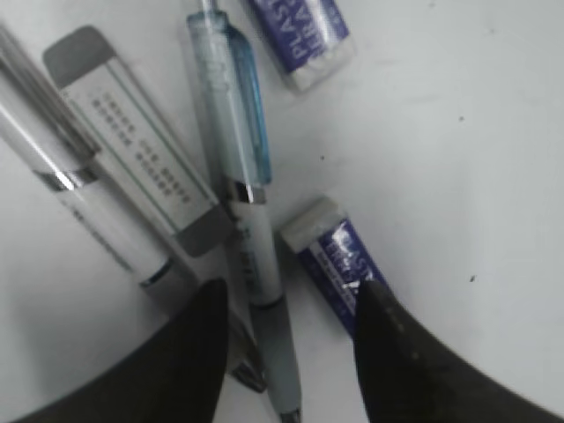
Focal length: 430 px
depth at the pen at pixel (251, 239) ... 12.7 cm.
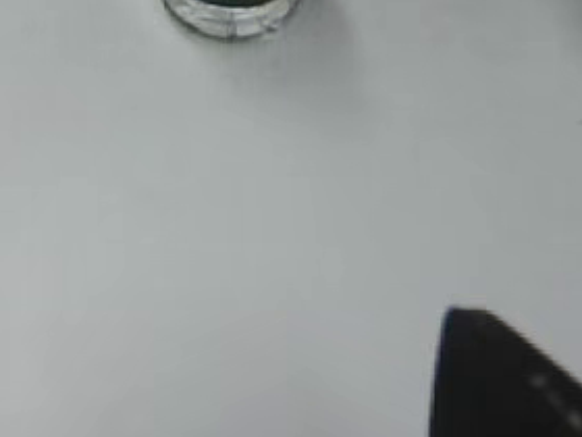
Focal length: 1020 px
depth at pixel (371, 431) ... 34.2 cm.
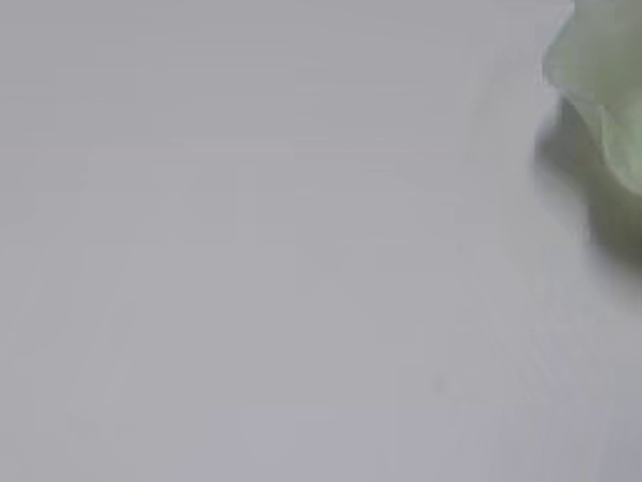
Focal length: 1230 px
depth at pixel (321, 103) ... 57.3 cm.
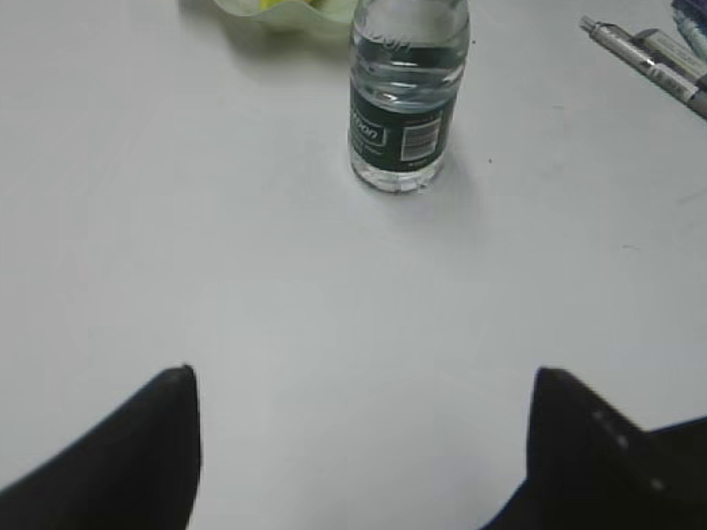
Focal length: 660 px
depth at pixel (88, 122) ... 42.3 cm.
